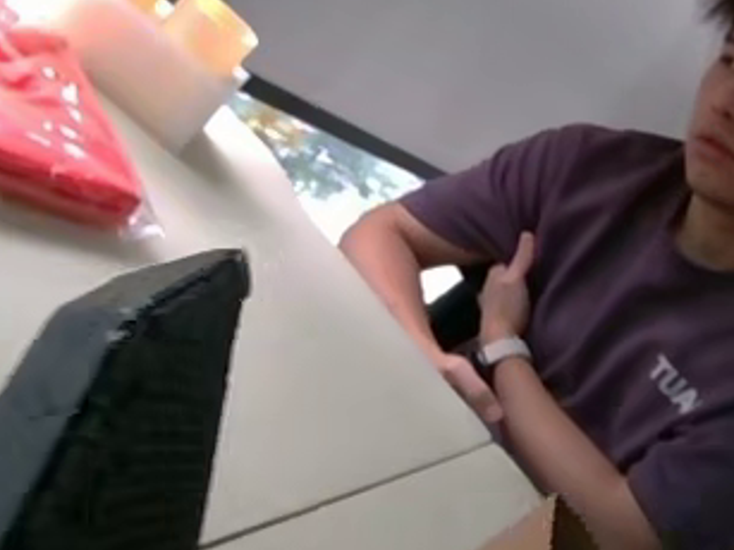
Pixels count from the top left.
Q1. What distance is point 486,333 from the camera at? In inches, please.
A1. 39.7 inches.

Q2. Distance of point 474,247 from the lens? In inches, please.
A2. 41.2 inches.

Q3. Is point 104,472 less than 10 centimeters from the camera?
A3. Yes.

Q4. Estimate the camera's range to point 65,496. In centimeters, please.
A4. 6.5 centimeters.

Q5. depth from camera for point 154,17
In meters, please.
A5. 0.647 meters.

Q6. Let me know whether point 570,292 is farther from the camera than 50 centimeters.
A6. Yes.

